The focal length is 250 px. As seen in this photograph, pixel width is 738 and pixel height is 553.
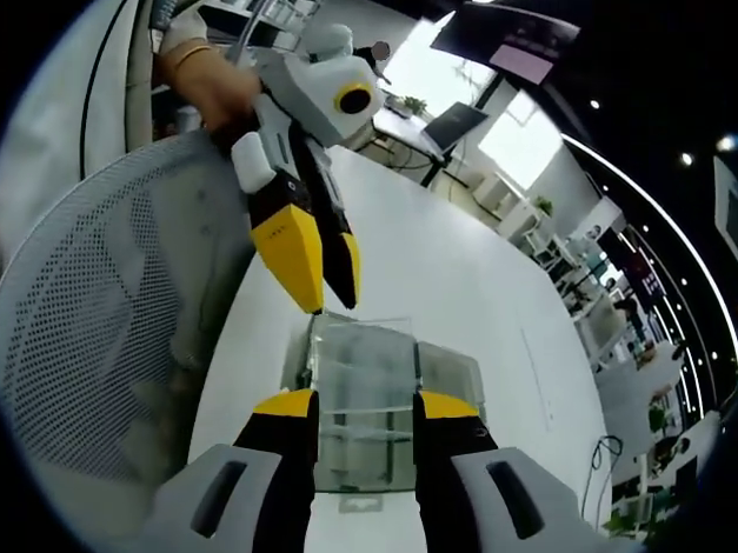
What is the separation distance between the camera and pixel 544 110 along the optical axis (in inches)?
128.00

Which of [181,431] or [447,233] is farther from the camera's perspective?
[447,233]

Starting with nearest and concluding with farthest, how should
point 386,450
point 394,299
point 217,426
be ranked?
point 217,426
point 386,450
point 394,299

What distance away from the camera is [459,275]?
1.637ft

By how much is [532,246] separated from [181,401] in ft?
12.49

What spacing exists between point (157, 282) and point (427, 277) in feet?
1.31

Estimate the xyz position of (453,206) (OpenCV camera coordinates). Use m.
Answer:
(0.295, -0.245, 0.810)

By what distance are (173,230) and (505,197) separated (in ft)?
16.39

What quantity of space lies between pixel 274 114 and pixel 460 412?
17.4 centimetres

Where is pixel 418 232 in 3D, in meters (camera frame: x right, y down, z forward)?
(0.108, -0.097, 0.534)

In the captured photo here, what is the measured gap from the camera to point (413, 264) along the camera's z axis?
0.44 meters

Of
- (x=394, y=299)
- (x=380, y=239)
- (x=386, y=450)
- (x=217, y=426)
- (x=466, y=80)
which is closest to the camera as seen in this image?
(x=217, y=426)

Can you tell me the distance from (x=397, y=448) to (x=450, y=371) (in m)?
0.12

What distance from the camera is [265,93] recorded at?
117 mm

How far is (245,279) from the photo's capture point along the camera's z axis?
258 millimetres

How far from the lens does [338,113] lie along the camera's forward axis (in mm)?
142

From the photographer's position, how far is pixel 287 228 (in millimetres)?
96

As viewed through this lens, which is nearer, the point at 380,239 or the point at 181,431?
the point at 181,431

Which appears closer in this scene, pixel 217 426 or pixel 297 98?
pixel 297 98

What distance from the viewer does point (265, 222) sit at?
0.10m

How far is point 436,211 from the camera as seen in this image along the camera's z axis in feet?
2.25

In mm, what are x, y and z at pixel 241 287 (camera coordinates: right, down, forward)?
(-140, 12, 249)

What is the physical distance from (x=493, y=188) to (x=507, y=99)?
1972mm
